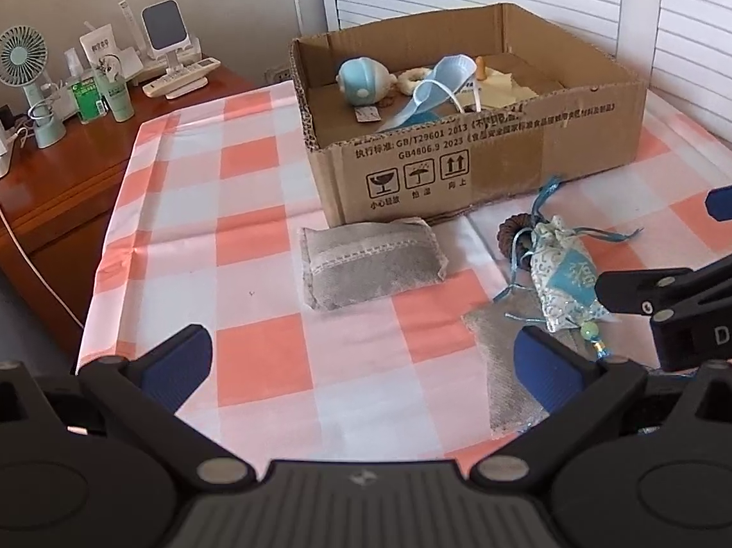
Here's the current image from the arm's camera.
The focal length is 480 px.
Suppose two grippers wait at opposite side edges of the image. Which one, left or right, has the longer reach to the cardboard box at (584,123)? Format: JSON
Answer: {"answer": "left"}
If the camera had to face the cardboard box at (584,123) squarely, which way would it rotate, right or left? Format: JSON
Answer: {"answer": "right"}
